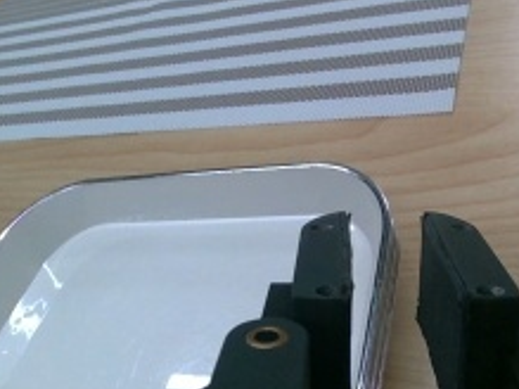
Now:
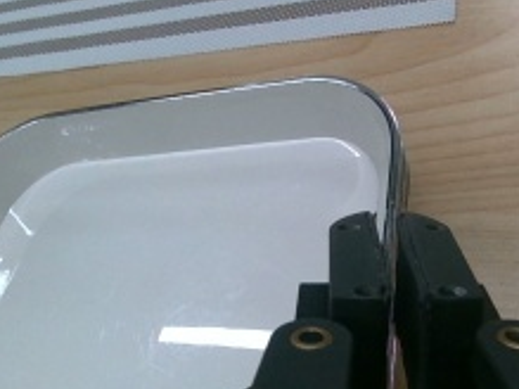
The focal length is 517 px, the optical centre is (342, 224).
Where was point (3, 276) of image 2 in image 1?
[32, 324]
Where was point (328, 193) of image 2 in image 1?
hidden
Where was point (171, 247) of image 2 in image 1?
[186, 307]
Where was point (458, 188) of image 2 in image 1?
hidden
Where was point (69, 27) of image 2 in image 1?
[109, 95]
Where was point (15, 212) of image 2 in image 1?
[48, 265]
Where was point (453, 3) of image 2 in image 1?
[452, 95]
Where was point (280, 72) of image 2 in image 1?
[294, 149]
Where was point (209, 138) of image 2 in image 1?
[226, 209]
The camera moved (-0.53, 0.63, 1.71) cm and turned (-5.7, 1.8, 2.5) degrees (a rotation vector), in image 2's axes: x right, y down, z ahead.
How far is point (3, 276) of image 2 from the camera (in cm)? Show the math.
Same point in image 1: (32, 324)
Lens distortion: small
Without the rotation = (32, 324) rotated by (5.7, -1.8, -2.5) degrees = (18, 287)
Parallax in x = 18 - 3 = 15 px
Pixels from centre = 18 - 342 = -324 px
Depth = (focal length * move right - pixels from centre * move ahead) / parallax = (517 * (-0.53) - (-324) * 1.71) / 15 = (-274.01 - (-554.04)) / 15 = 280.03 / 15 = 18.7 cm
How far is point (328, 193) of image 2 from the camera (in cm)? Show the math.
Same point in image 1: hidden, so can't triangulate
Depth by eye ≈ 15.7 cm
